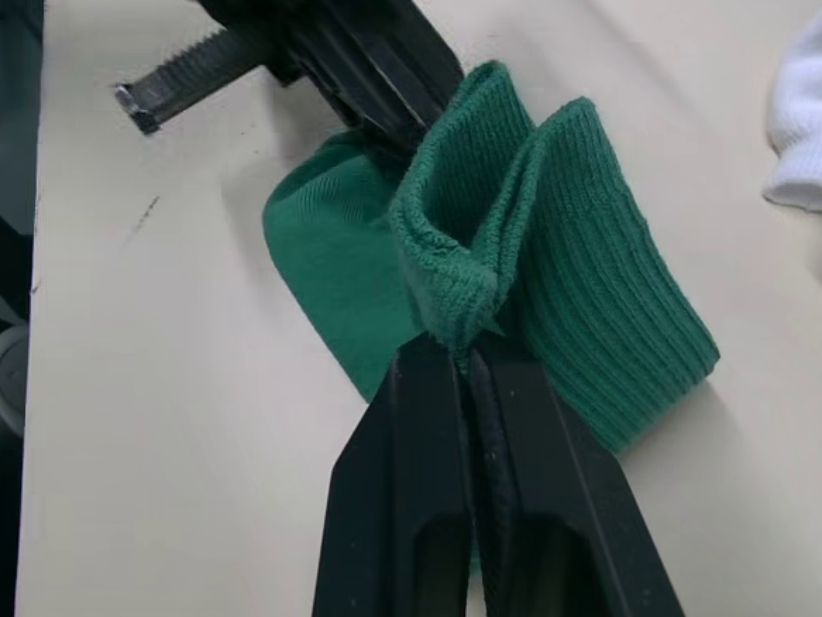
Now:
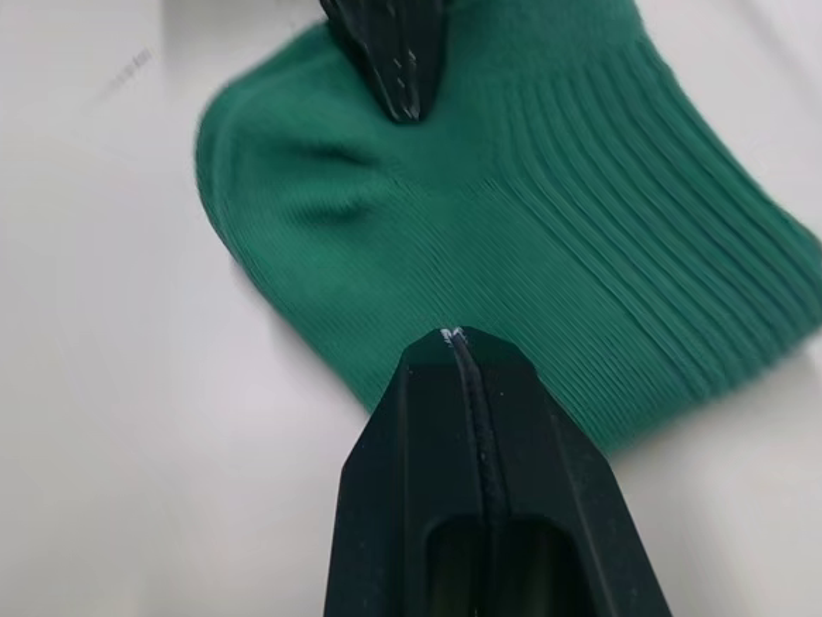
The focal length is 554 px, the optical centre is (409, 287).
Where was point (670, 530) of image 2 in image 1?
hidden
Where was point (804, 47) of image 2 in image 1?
[653, 82]
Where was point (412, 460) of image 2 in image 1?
on the gripper
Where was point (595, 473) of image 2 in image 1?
on the gripper
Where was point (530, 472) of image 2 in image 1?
on the gripper
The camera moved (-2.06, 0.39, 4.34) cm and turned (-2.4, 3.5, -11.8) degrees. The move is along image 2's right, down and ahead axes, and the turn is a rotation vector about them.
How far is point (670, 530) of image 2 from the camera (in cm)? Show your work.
In image 1: hidden, so can't triangulate
Estimated depth ≈ 9.7 cm
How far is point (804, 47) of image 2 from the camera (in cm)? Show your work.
In image 1: (653, 82)
Lens distortion: small
With the camera's turn undone = (653, 82) rotated by (2.4, -3.5, 11.8) degrees = (655, 112)
Parallax in x = 655 − 804 = -149 px
Pixels from centre = 655 − 409 = 246 px
Depth = (focal length × move right − pixels from centre × move ahead) / parallax = (554 × (-2.06) − 246 × 4.34) / (-149) = (-1141.24 − 1067.64) / (-149) = -2208.88 / (-149) = 14.8 cm
